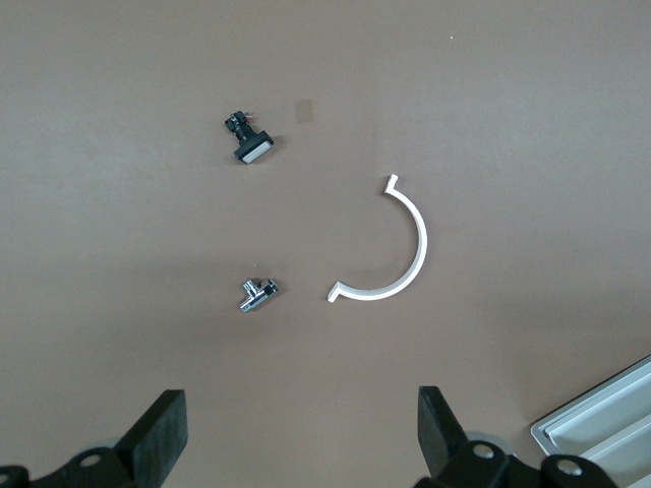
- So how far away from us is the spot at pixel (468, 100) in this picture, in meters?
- Around 0.519 m.
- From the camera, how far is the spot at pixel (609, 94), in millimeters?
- Around 512 mm.
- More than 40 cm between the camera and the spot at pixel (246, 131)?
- Yes.
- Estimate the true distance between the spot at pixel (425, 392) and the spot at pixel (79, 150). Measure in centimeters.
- Around 58.2 cm.
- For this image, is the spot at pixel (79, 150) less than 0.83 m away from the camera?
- Yes.
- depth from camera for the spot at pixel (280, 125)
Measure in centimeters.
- Around 53.1 cm.
